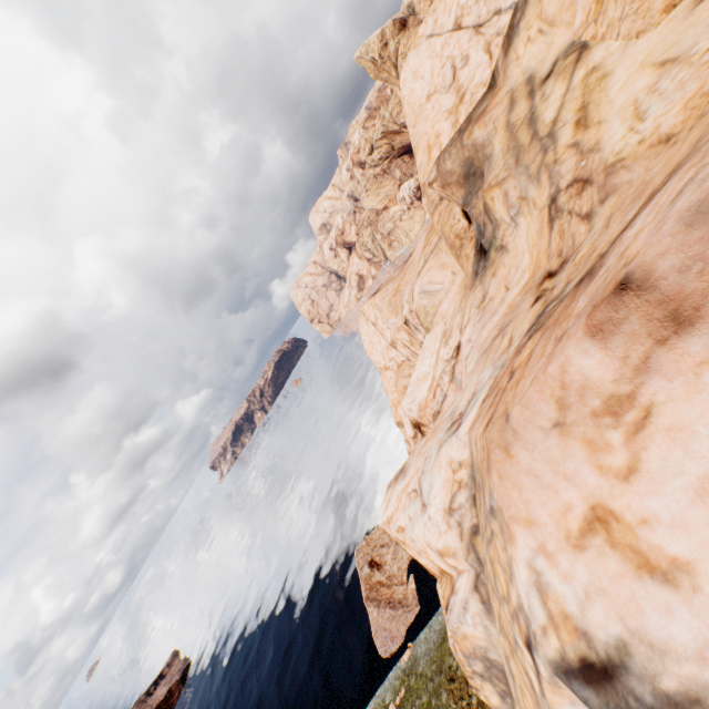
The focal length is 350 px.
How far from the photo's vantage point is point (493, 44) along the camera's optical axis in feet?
63.2

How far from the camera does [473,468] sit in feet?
22.1

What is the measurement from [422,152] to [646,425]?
78.5 ft

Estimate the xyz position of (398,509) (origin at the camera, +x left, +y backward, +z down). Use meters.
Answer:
(-1.28, -10.38, 4.53)

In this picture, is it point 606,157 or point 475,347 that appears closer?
point 606,157

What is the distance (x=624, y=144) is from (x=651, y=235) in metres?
5.13

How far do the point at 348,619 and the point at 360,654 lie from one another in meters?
5.06

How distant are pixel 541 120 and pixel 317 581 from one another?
60488 mm

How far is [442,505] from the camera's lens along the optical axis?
821 centimetres

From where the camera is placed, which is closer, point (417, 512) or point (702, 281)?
point (702, 281)

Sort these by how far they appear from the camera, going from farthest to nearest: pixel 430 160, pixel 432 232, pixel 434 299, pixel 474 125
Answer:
pixel 432 232 > pixel 430 160 > pixel 434 299 > pixel 474 125

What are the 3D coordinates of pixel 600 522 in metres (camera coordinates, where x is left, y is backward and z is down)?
(-2.10, -3.02, 1.43)

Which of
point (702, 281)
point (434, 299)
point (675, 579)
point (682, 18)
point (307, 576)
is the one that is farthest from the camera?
point (307, 576)

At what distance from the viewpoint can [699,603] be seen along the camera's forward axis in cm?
225

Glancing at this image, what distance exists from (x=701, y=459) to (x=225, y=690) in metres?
82.8

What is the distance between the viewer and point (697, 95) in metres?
5.47

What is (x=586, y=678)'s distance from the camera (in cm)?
284

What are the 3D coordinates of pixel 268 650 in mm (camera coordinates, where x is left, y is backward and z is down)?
(13161, -54344, 45428)

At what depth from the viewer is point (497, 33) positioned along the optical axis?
62.4 feet

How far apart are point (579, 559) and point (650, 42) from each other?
1069cm

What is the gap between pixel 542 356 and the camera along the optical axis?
4.38 metres

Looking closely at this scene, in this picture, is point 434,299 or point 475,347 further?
point 434,299

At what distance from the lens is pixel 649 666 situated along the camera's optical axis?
7.99ft
